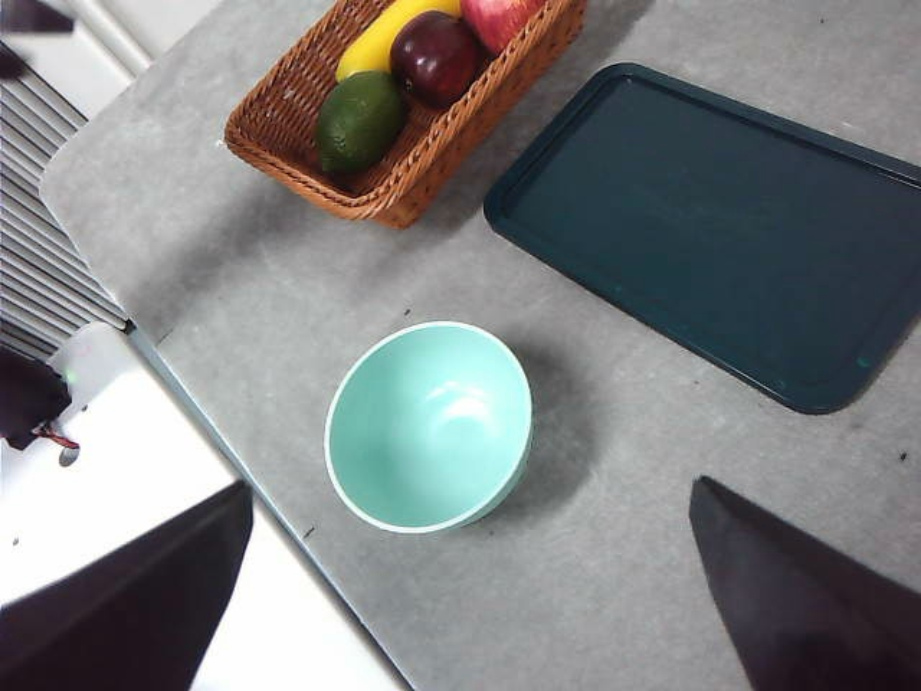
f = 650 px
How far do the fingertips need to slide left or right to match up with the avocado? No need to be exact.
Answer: 8 cm to the left, more or less.
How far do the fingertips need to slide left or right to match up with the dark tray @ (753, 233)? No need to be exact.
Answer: 17 cm to the right, more or less.
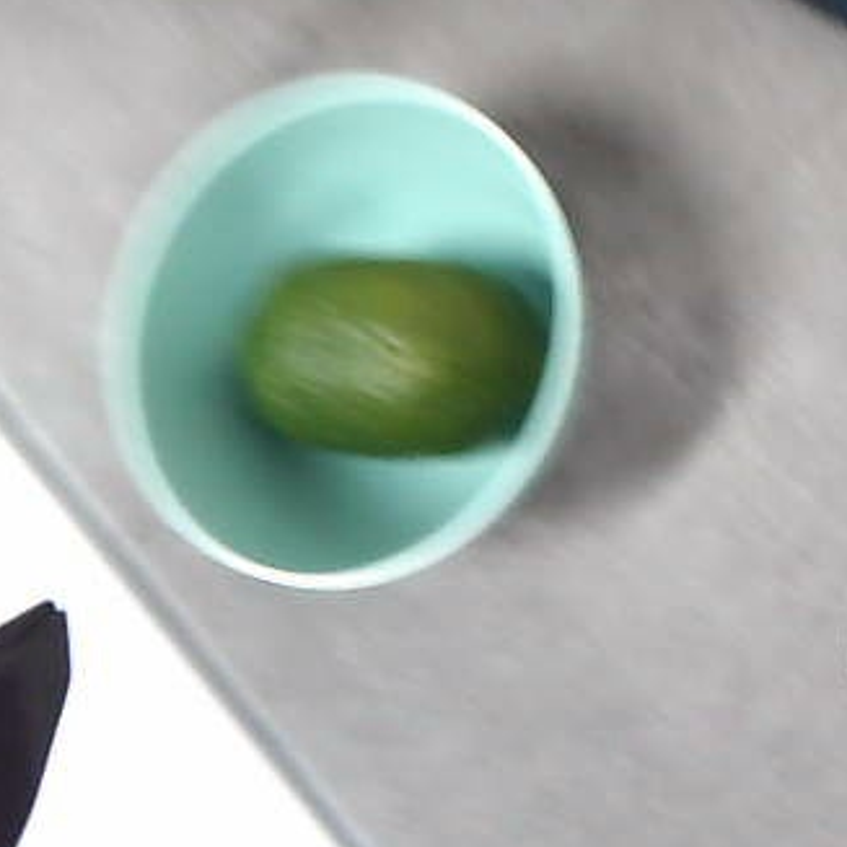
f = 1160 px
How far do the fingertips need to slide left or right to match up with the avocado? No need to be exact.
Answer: 2 cm to the left, more or less.
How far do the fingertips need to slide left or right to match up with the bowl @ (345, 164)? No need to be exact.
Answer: 3 cm to the left, more or less.
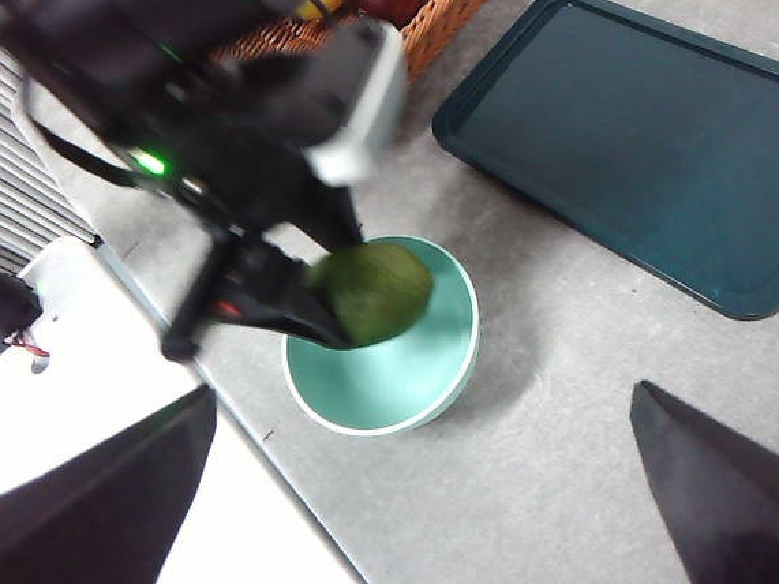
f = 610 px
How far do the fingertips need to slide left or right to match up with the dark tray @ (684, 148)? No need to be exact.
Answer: 16 cm to the right, more or less.
